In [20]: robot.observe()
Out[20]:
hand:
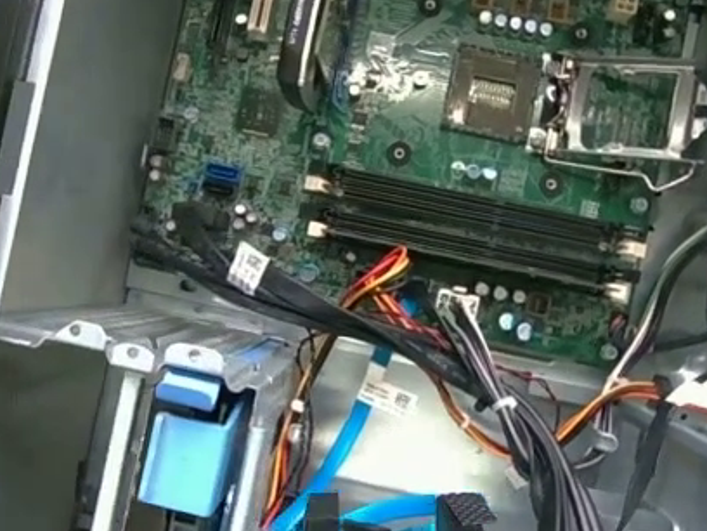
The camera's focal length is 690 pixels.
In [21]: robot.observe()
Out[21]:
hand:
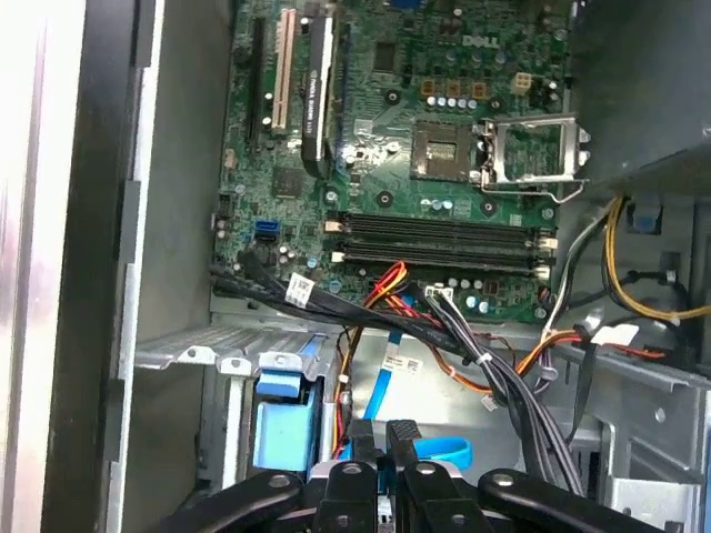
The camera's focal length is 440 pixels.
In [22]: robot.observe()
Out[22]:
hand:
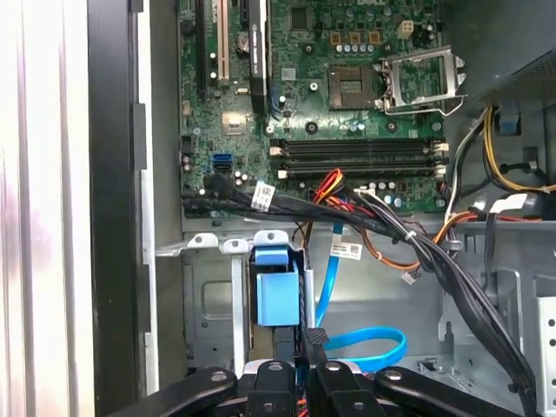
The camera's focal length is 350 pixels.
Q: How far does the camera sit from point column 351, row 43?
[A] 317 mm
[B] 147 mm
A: [A] 317 mm
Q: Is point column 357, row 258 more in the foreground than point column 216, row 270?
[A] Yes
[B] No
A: [A] Yes
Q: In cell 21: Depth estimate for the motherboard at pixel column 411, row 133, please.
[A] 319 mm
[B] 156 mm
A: [A] 319 mm
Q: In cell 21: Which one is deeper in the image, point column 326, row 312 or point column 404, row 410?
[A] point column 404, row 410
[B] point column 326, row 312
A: [A] point column 404, row 410
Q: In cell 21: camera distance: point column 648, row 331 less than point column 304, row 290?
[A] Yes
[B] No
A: [B] No
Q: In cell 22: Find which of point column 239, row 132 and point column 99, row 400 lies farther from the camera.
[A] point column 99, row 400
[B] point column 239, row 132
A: [B] point column 239, row 132
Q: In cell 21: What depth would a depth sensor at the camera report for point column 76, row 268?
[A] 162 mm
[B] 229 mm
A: [A] 162 mm
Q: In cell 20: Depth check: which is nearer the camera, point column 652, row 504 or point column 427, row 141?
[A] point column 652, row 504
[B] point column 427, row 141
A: [A] point column 652, row 504
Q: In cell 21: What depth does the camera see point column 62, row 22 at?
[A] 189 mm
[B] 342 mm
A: [B] 342 mm
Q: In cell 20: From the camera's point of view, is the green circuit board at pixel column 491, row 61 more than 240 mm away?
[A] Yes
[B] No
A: [A] Yes
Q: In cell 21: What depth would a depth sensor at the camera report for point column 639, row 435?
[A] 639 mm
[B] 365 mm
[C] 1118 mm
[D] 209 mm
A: [D] 209 mm
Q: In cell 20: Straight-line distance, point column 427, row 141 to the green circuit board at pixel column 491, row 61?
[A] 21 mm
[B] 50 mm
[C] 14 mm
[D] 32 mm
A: [B] 50 mm
